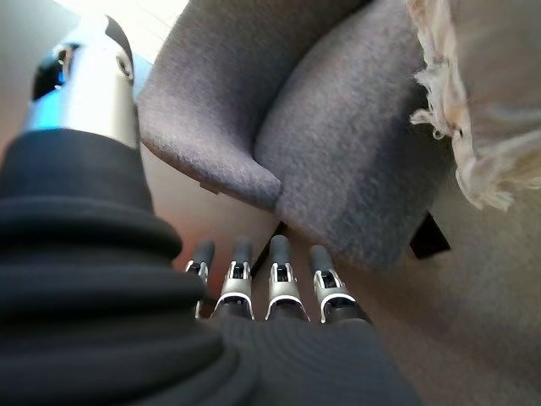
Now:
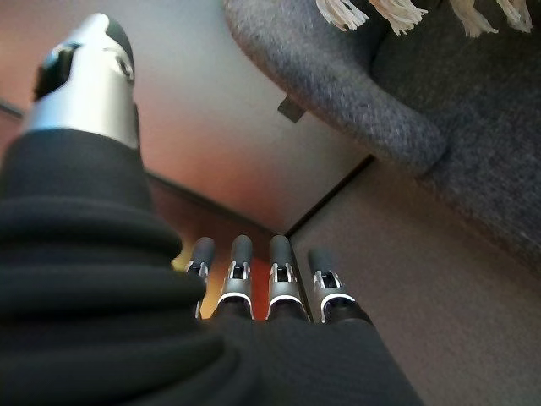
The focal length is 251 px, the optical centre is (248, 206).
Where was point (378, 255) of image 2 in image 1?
hidden
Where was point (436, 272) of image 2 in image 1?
hidden
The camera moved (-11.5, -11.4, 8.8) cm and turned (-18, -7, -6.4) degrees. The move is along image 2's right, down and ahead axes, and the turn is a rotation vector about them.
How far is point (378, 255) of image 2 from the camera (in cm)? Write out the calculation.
In image 1: hidden, so can't triangulate
Depth ≈ 83.9 cm
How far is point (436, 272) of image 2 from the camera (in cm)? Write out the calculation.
In image 1: hidden, so can't triangulate
Depth ≈ 67.6 cm
